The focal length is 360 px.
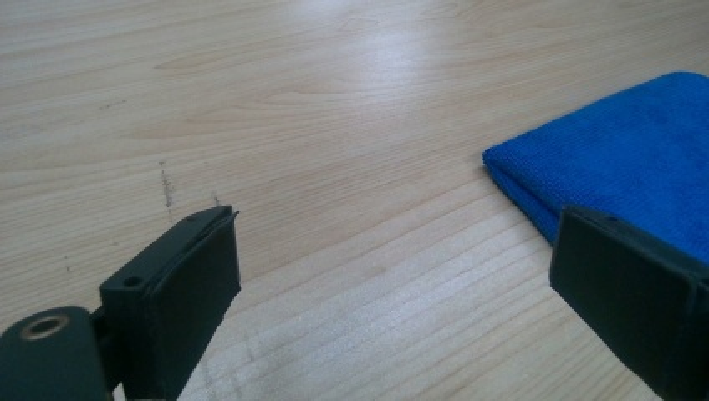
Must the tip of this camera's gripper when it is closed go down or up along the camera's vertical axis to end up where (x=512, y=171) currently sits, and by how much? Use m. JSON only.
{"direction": "up", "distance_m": 0.022}

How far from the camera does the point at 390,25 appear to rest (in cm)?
26.7

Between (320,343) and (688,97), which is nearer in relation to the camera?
(320,343)

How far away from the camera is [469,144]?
0.666 feet

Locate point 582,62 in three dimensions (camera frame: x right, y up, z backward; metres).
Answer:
(0.162, 0.098, -0.256)

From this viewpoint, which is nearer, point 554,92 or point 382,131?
point 382,131

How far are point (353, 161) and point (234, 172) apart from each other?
61 mm

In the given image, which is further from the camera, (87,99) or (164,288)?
(87,99)

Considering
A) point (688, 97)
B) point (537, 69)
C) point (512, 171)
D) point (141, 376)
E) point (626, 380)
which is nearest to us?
point (141, 376)

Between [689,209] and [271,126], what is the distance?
0.689ft

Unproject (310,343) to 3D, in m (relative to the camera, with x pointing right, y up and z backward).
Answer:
(-0.017, -0.055, -0.138)

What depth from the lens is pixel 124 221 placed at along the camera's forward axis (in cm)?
16.3

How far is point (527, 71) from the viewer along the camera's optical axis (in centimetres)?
24.6

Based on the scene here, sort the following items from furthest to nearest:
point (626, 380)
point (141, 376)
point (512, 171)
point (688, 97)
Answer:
point (688, 97) → point (512, 171) → point (626, 380) → point (141, 376)

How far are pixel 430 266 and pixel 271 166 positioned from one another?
0.304 ft

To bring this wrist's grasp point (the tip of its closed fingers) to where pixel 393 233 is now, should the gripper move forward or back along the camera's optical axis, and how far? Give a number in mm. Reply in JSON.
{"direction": "forward", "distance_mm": 54}

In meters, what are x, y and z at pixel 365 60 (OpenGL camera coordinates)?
(0.007, 0.093, -0.242)

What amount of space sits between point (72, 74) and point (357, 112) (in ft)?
0.569

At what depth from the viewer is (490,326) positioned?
0.478ft

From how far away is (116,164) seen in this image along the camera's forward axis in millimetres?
181

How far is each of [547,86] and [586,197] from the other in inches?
4.32

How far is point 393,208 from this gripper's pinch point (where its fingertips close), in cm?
6.3

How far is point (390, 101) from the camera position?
22.0cm

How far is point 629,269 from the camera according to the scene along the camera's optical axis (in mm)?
72

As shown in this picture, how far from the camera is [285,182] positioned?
180 millimetres

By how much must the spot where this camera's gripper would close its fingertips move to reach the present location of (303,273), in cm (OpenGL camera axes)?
(-3.1, -2.3, -4.0)
